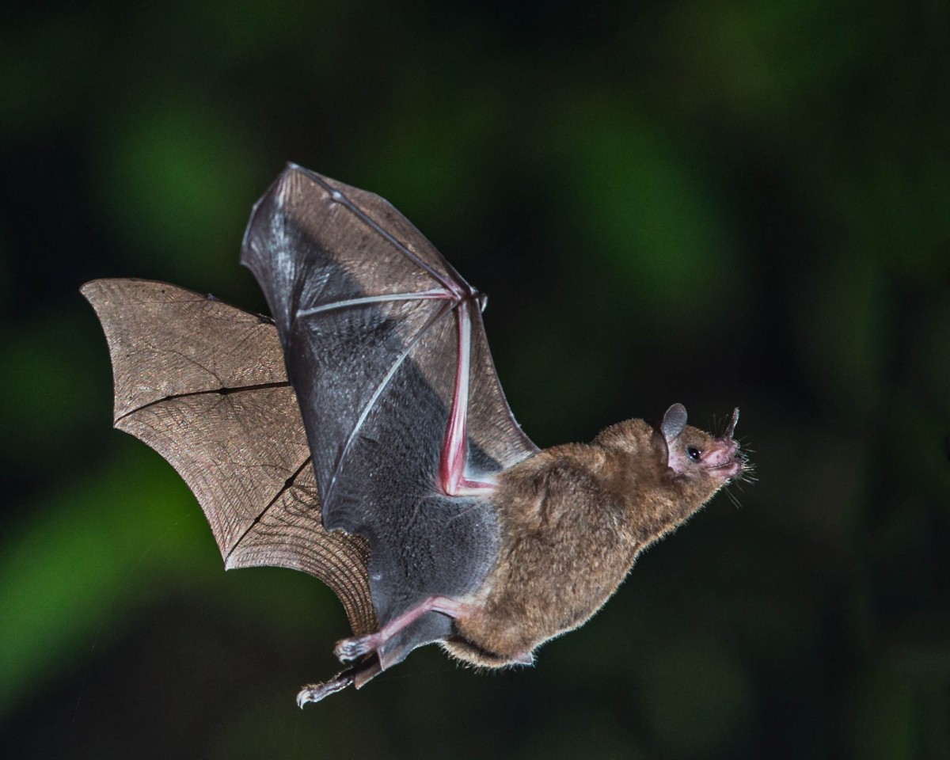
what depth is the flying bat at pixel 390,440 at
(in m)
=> 0.269
